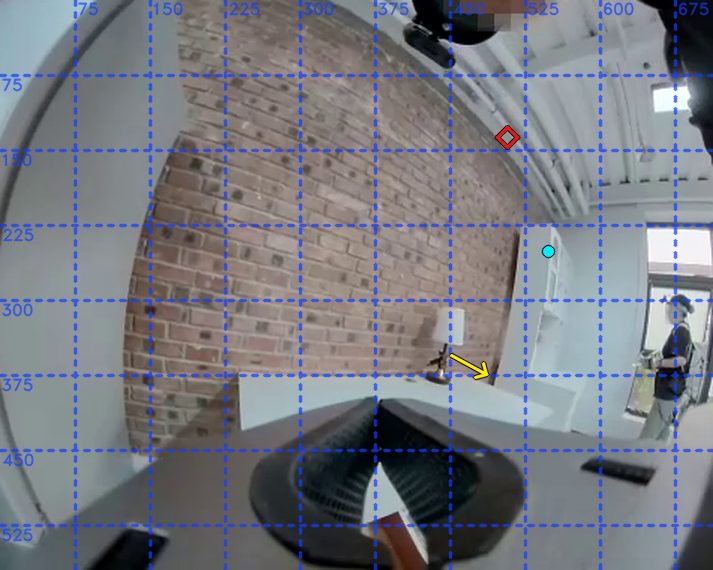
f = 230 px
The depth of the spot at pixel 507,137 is 1.39 meters.
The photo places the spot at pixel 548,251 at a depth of 1.34 meters.
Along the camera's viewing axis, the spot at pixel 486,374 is 1.56 meters out.
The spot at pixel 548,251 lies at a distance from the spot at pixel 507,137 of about 0.97 meters.
